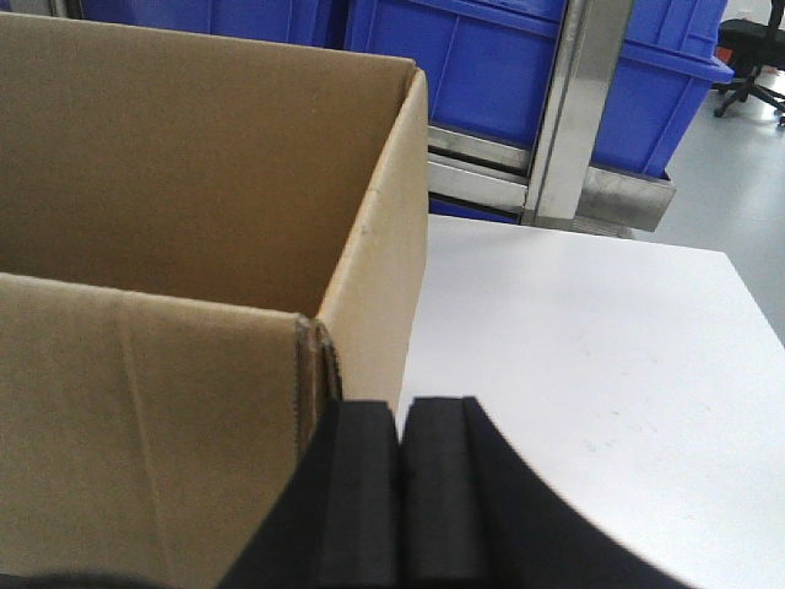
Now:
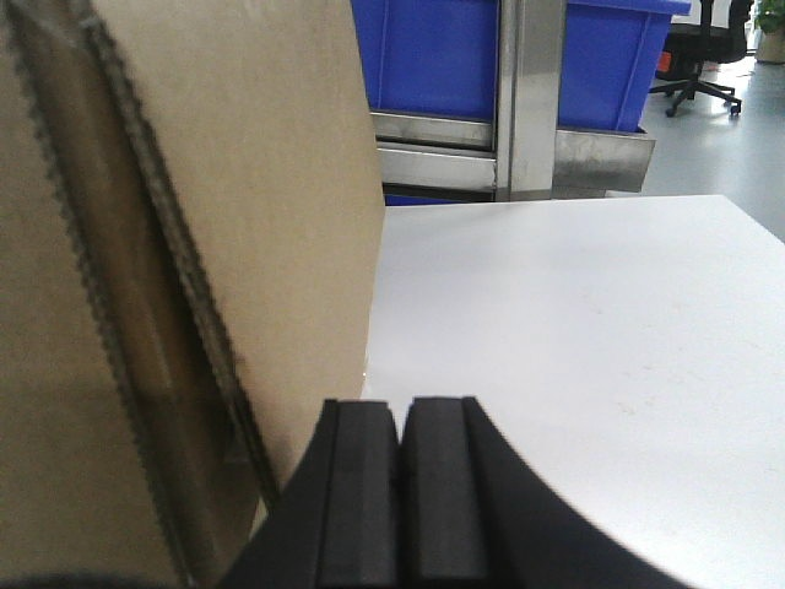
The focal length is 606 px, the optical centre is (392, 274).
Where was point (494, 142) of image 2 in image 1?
[530, 169]
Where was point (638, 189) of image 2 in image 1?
[653, 228]
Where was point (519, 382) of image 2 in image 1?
[509, 407]
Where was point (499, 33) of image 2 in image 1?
[552, 76]
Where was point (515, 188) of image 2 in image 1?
[541, 213]
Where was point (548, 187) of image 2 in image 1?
[571, 217]
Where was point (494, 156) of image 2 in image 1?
[527, 183]
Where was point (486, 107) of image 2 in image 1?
[528, 134]
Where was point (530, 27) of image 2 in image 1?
[580, 77]
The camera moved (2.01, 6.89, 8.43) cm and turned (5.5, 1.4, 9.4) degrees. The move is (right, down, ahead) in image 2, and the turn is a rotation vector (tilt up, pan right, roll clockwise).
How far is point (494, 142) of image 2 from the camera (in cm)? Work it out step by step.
Same point in image 1: (530, 169)
Lens distortion: small
With the camera's turn undone = (530, 169) rotated by (-5.5, -1.4, -9.4) degrees = (499, 209)
Shift in y = 209 - 142 = 67 px
Pixels from centre = 209 - 274 = -65 px
Depth = (focal length × move down - pixels from centre × move ahead) / shift = (606 × 6.89 - (-65) × 8.43) / 67 = (4175.34 - (-547.95)) / 67 = 4723.29 / 67 = 70.5 cm
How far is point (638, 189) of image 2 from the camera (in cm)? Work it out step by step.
Same point in image 1: (653, 228)
Lens distortion: small
With the camera's turn undone = (653, 228) rotated by (-5.5, -1.4, -9.4) degrees = (628, 246)
Shift in y = 246 - 189 = 57 px
Pixels from centre = 246 - 274 = -28 px
Depth = (focal length × move down - pixels from centre × move ahead) / shift = (606 × 6.89 - (-28) × 8.43) / 57 = (4175.34 - (-236.04)) / 57 = 4411.38 / 57 = 77.4 cm
